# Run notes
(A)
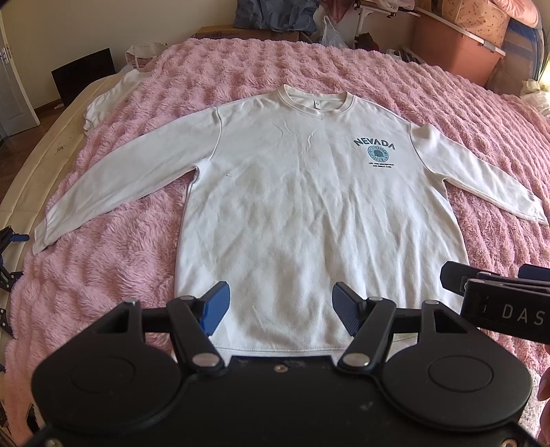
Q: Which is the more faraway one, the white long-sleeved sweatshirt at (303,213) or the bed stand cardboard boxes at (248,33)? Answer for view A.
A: the bed stand cardboard boxes
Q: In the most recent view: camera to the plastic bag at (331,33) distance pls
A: approx. 133.6 centimetres
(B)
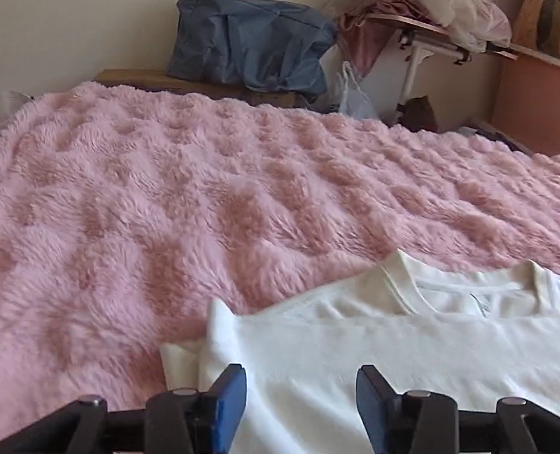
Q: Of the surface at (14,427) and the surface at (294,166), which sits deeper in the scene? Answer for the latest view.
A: the surface at (294,166)
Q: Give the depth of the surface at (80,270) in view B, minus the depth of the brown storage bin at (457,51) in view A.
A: -66.1 centimetres
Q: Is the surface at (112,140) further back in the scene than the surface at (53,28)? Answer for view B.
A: no
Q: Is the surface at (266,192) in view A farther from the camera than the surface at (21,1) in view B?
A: no
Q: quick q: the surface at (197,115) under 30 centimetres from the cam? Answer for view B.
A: no
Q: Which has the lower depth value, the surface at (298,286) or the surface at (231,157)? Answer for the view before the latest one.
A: the surface at (298,286)
